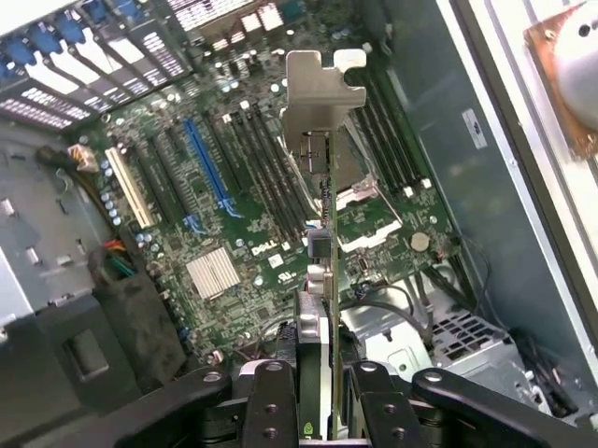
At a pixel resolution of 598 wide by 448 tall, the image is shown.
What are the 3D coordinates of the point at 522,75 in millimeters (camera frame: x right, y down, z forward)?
(250, -171, 405)

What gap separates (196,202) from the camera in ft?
1.25

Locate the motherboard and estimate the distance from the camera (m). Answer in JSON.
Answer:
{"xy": [216, 187], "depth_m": 0.371}

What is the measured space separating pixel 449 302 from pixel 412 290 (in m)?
0.05

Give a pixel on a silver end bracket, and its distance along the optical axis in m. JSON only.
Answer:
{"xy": [321, 89], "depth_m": 0.126}

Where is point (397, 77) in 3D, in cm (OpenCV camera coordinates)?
(10.0, -15.3, 36.9)

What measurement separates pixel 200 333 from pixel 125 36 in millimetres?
281

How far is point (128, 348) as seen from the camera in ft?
0.91

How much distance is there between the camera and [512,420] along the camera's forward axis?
3.15 inches

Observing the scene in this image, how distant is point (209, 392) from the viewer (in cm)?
9.2

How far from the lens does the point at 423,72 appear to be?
1.018ft

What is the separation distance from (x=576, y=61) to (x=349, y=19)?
235mm

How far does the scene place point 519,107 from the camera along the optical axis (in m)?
0.23

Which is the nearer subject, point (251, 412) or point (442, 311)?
point (251, 412)

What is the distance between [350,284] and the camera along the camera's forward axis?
1.274ft

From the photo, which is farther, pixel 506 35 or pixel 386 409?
pixel 506 35

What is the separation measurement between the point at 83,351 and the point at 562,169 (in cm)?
50.0

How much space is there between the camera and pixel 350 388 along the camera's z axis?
10.3cm
